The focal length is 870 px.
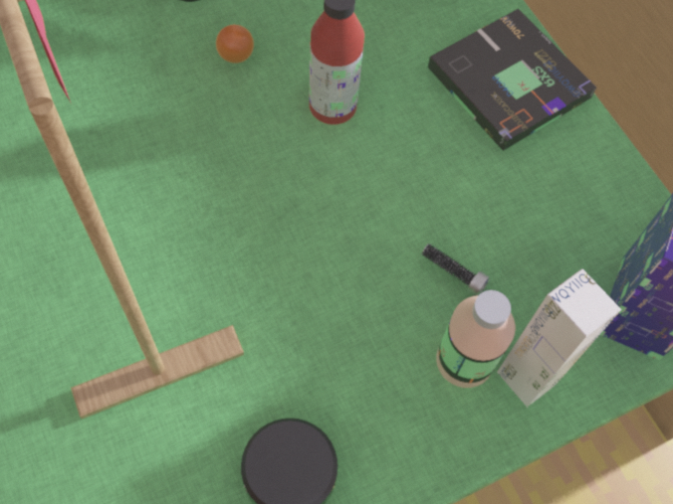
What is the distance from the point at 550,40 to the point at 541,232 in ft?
0.796

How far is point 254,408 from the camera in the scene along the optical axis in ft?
2.681

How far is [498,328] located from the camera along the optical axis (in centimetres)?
73.6

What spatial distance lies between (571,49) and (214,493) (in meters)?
1.091

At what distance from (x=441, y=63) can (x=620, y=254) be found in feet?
0.949

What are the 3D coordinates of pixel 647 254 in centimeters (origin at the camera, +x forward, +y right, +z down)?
(77.7, 27.8, 0.3)

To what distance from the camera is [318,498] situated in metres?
0.749

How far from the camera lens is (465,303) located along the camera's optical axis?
0.761 m

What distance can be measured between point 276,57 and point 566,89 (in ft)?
1.088

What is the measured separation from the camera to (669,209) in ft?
2.512

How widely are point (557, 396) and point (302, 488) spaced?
0.862 ft

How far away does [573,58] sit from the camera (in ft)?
5.076

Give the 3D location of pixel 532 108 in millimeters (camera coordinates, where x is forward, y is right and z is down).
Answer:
(956, 216, -158)

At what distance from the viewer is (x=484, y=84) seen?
96.8 cm

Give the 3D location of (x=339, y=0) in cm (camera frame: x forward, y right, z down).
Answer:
(81.8, 0.3, -23.8)

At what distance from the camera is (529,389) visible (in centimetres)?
80.1

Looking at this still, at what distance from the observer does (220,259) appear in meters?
0.883

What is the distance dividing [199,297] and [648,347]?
0.441 metres
